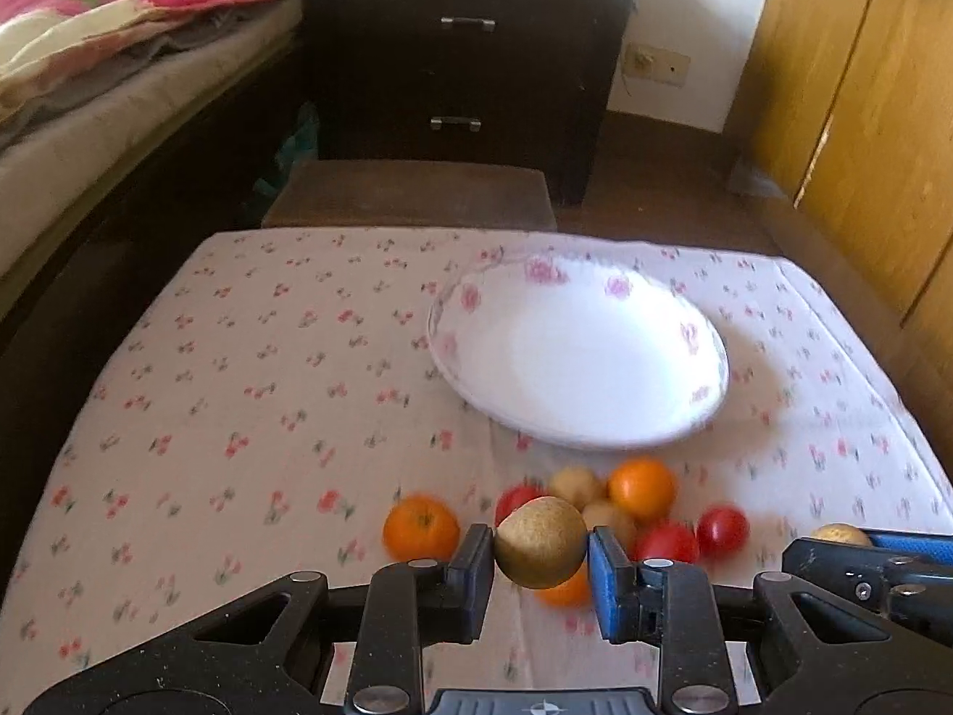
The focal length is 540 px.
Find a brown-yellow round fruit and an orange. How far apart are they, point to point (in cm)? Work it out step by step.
Brown-yellow round fruit: pixel (539, 544), depth ≈ 14.1 cm
Orange: pixel (644, 488), depth ≈ 25.9 cm
Offset across the image ≈ 5.0 cm
Depth offset = 25.9 - 14.1 = 11.8 cm
Total distance = √(offset across the image² + depth offset²) = √(5.0² + 11.8²) = 12.8 cm
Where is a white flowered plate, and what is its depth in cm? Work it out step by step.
Location: (572, 351)
Edge pixels: (428, 328), (728, 375)
Size in the image = √((728 - 428)² + (375 - 328)²) = 304 px
Physical size ≈ 18.2 cm
Depth = focal length × physical size / size in the image = 540 × 18.2 / 304 = 32.3 cm
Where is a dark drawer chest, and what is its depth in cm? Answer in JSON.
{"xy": [479, 56], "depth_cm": 80.5}
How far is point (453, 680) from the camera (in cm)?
20.4
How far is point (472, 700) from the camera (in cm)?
6.1
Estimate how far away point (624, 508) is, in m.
0.259
